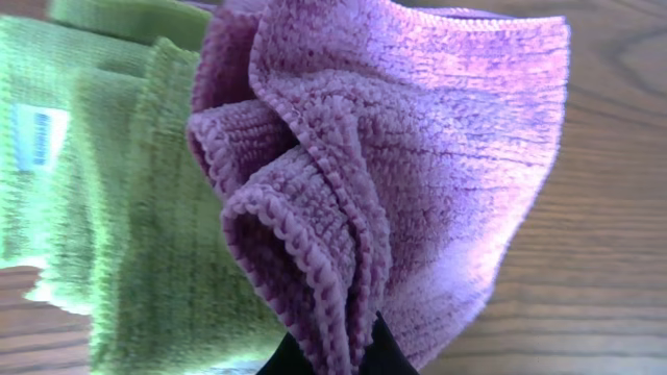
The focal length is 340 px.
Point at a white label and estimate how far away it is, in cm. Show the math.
Pixel: (40, 123)
Opposite edges: (38, 169), (41, 107)
Size in pixels = √((41 - 38)² + (169 - 107)²) = 62 px
True size ≈ 2.1 cm
Depth = focal length · true size / size in pixels = 340 · 2.1 / 62 = 11.5 cm
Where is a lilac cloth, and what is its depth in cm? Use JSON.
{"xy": [376, 120], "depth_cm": 11.6}
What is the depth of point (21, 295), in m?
0.14
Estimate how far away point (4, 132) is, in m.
0.11
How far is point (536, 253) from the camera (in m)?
0.23
